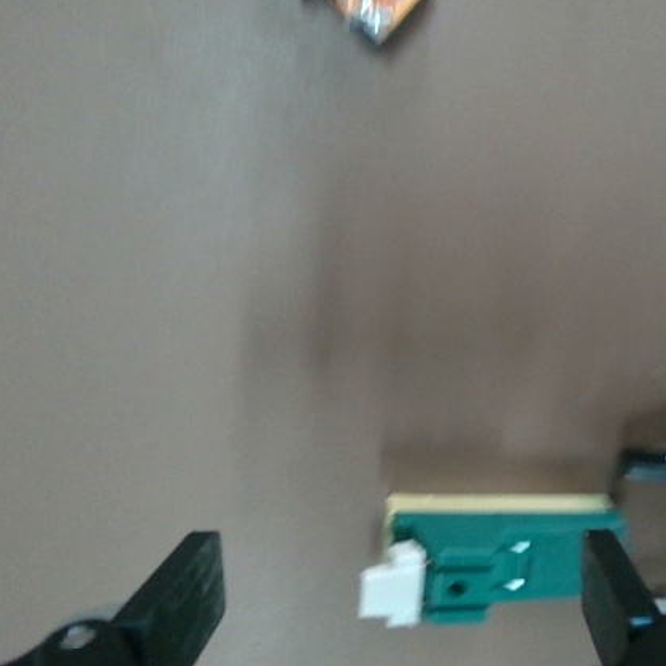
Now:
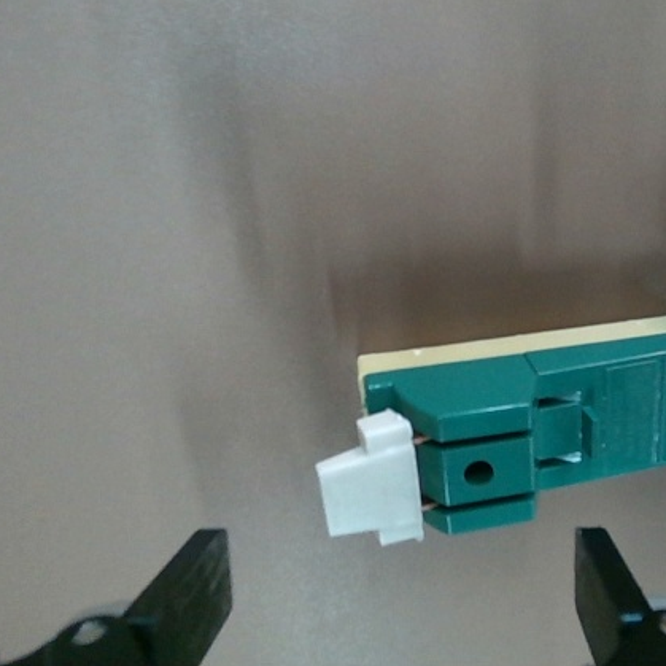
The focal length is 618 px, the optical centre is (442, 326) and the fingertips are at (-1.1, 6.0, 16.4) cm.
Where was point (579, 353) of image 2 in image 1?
[531, 517]
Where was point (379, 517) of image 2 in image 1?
[392, 609]
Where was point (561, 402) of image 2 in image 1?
[515, 548]
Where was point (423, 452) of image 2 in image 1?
[428, 572]
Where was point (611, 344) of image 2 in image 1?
[551, 514]
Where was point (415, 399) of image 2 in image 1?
[425, 535]
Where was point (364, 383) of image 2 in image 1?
[394, 517]
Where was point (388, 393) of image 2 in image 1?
[409, 527]
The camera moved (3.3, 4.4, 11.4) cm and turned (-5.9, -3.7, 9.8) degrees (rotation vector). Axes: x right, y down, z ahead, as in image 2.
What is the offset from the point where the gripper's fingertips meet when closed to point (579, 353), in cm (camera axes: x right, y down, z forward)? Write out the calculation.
Match in image 1: (531, 517)
Lens distortion: small
Without the rotation = (531, 517) rotated by (5.9, 3.7, -9.8) degrees = (595, 431)
Shift in y = 431 - 353 = 78 px
Pixels from centre = 431 - 326 = 105 px
Depth = (focal length * move down - pixels from centre * move ahead) / shift = (618 * 4.4 - 105 * 11.4) / 78 = (2719.2 - 1197) / 78 = 1522.2 / 78 = 19.5 cm
Right of the camera = (x - centre x) * depth / focal length = (579 - 442) * 19.5 / 618 = 4.3 cm
Down from the camera = (y - centre y) * depth / focal length = (353 - 326) * 19.5 / 618 = 0.9 cm
From the fingertips = (right, down, depth) - fingertips = (4.3, 0.9, 19.5) - (-1.1, 6.0, 16.4) = (5.4, -5.1, 3.1) cm
Between the fingers? no
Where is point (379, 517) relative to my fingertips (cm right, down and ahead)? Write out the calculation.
Match in image 1: (392, 609)
Lens distortion: small
Without the rotation = (392, 609) rotated by (5.9, 3.7, -9.8) degrees = (475, 536)
Shift in x = 475 - 379 = 96 px
Pixels from centre = 475 - 442 = 33 px
Depth = (focal length * move right - pixels from centre * move ahead) / shift = (618 * 3.3 - 33 * 11.4) / 96 = (2039.4 - 376.2) / 96 = 1663.2 / 96 = 17.3 cm
Right of the camera = (x - centre x) * depth / focal length = (379 - 442) * 17.3 / 618 = -1.8 cm
Down from the camera = (y - centre y) * depth / focal length = (517 - 326) * 17.3 / 618 = 5.3 cm
From the fingertips = (right, down, depth) - fingertips = (-1.8, 5.3, 17.3) - (-1.1, 6.0, 16.4) = (-0.7, -0.7, 0.9) cm
Between the fingers? maybe
